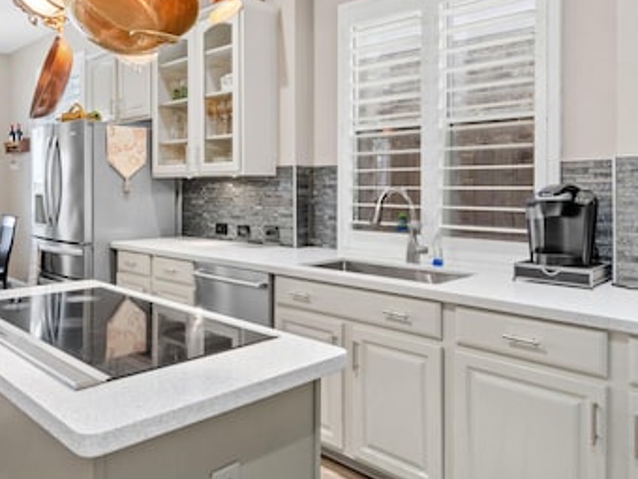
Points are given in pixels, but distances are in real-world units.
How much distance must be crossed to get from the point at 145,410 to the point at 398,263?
212cm

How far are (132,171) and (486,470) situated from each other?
9.00 feet

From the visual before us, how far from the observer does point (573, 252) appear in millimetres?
2439

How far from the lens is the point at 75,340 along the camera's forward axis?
1.37 meters

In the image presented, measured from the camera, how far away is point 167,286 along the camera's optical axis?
3356mm

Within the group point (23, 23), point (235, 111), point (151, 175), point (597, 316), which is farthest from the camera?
point (23, 23)

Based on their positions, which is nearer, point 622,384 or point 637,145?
point 622,384

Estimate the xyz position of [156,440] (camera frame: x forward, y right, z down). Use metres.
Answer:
(1.05, -0.30, 0.36)

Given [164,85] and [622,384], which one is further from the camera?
[164,85]

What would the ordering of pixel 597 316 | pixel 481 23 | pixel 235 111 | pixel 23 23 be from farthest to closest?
1. pixel 23 23
2. pixel 235 111
3. pixel 481 23
4. pixel 597 316

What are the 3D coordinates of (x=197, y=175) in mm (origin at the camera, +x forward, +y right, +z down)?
(3652, -784, -411)

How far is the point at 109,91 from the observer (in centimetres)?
420

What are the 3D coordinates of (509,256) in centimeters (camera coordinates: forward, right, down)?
(285, 83, 6)

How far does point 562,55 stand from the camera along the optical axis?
2.65 meters

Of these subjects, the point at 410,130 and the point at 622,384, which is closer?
the point at 622,384

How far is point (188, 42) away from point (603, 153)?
7.85 ft

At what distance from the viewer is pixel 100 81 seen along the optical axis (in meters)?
4.34

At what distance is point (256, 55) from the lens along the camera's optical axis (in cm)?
340

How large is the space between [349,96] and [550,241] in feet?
4.56

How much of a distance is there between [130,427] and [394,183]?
2474 millimetres

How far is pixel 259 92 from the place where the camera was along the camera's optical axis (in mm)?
3444

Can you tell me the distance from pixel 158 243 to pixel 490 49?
2.24 metres

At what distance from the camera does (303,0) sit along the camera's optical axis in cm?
349
